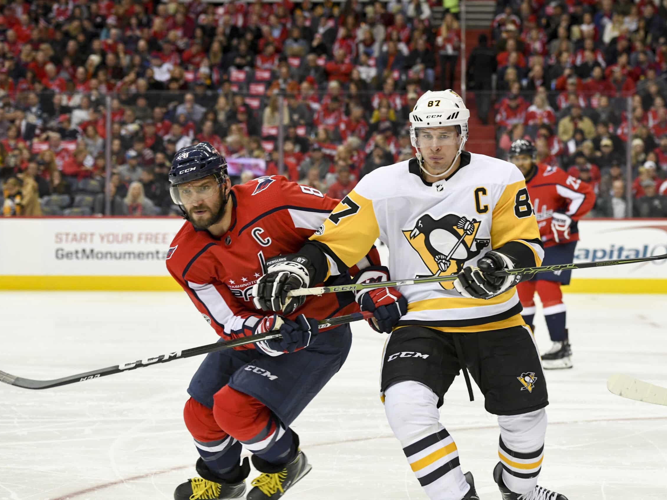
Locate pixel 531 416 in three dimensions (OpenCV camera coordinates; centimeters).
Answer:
(56, 47, 492)

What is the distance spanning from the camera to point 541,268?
16.9 feet

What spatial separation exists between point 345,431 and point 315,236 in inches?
93.0

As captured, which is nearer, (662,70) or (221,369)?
(221,369)

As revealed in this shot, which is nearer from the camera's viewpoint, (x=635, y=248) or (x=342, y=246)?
(x=342, y=246)

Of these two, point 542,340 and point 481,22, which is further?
point 481,22

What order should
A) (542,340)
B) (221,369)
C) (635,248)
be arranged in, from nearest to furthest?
(221,369)
(542,340)
(635,248)

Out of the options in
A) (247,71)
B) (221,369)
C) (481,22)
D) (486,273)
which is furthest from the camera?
(481,22)

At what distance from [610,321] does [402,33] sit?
988cm

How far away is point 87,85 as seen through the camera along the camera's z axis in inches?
881

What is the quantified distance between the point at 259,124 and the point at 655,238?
4.22 meters

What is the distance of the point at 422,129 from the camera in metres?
5.17

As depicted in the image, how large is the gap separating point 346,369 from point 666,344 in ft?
9.38

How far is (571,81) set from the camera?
2079 cm

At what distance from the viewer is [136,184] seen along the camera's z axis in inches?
711

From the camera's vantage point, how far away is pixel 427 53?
73.0ft

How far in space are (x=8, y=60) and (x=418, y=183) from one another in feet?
62.9

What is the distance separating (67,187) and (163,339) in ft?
20.4

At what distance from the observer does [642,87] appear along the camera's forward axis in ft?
59.6

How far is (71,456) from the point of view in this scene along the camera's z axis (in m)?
6.82

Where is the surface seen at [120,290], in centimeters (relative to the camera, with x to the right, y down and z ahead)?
(-224, 42, 1829)

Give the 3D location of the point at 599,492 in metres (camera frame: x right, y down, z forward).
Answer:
(0.91, 0.83, 5.92)

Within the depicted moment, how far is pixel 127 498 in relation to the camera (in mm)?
5811
